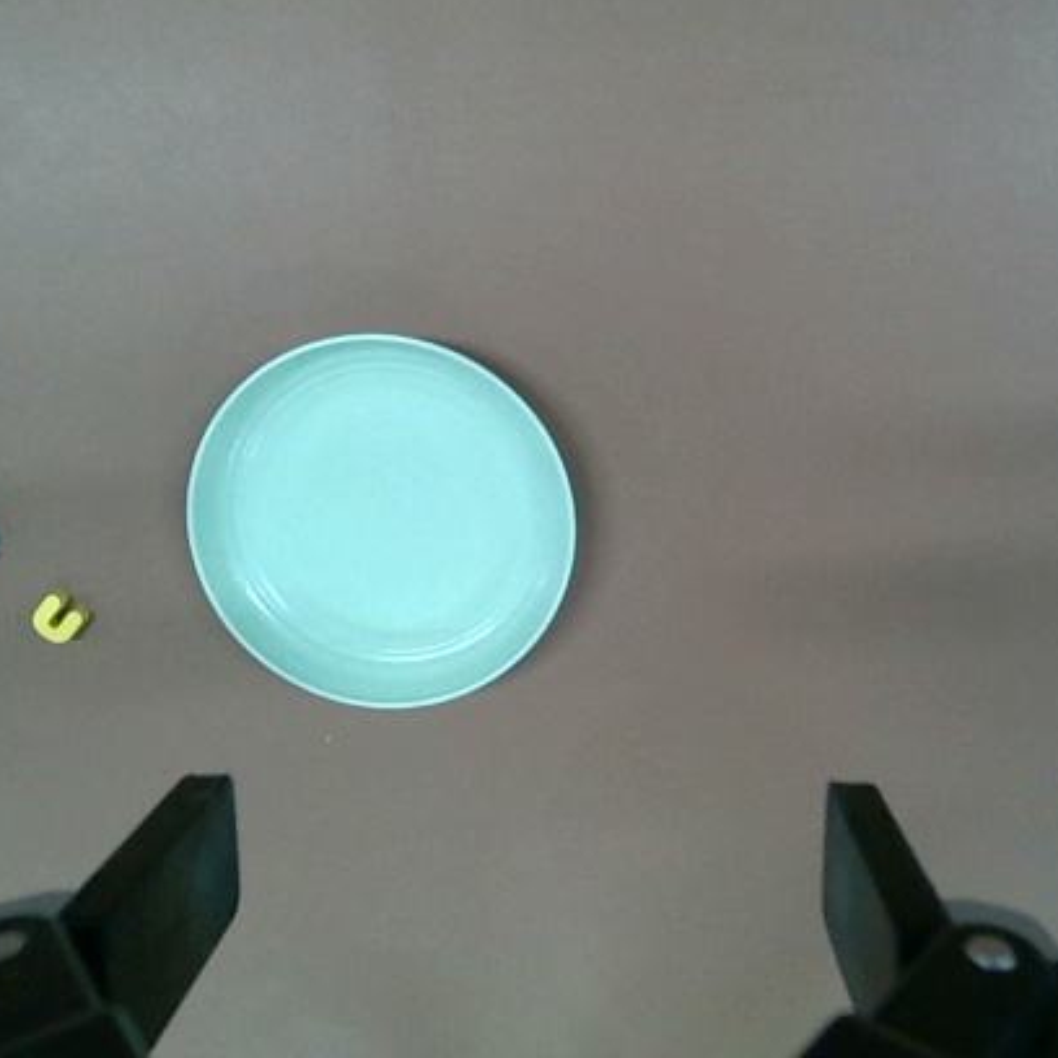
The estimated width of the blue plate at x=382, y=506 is 7.8 inches.
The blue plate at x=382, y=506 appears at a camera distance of 20.8 inches.
